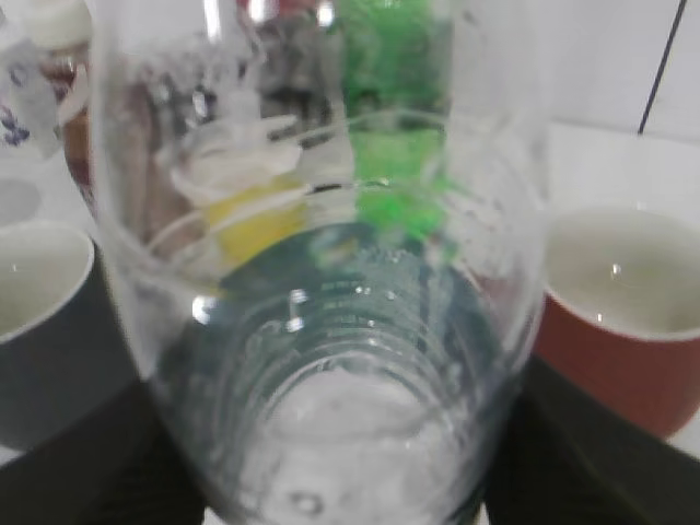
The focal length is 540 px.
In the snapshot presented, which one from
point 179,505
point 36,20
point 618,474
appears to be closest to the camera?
point 618,474

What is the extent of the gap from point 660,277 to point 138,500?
0.703 ft

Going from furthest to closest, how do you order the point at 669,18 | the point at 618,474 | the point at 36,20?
1. the point at 669,18
2. the point at 36,20
3. the point at 618,474

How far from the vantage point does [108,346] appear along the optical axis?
0.761ft

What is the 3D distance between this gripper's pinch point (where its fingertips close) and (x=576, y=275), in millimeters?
144

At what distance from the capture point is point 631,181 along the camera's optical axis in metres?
0.374

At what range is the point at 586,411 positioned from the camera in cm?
8.0

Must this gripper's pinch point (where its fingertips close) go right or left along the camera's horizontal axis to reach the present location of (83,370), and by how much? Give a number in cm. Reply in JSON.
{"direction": "left", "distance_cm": 10.9}

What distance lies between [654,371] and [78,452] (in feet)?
0.544

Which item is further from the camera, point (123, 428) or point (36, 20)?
point (36, 20)

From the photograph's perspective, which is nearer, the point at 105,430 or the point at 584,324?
the point at 105,430

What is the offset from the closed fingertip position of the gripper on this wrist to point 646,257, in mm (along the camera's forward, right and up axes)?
(101, 122, 19)

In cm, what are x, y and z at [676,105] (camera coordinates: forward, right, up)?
(40.6, 24.3, 10.3)

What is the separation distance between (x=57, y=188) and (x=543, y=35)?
39.3 centimetres

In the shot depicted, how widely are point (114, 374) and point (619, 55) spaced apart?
401 millimetres

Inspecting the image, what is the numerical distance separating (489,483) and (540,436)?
30 millimetres

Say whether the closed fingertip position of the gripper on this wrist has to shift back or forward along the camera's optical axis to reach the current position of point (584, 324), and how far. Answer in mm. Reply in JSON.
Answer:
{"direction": "forward", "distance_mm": 51}

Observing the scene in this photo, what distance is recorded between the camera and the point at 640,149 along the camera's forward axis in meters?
0.402

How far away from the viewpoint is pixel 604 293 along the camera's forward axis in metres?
0.227

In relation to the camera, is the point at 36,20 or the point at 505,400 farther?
the point at 36,20

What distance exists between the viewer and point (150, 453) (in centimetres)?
7.5

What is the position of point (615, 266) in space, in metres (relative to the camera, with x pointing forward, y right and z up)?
(0.227, 0.110, -0.010)

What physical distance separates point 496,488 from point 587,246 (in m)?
0.154

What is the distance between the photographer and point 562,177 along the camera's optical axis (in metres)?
0.382

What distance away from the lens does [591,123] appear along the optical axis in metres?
0.436

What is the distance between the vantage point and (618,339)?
16.7 centimetres

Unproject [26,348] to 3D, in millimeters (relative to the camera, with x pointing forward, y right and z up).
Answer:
(200, -121, -39)
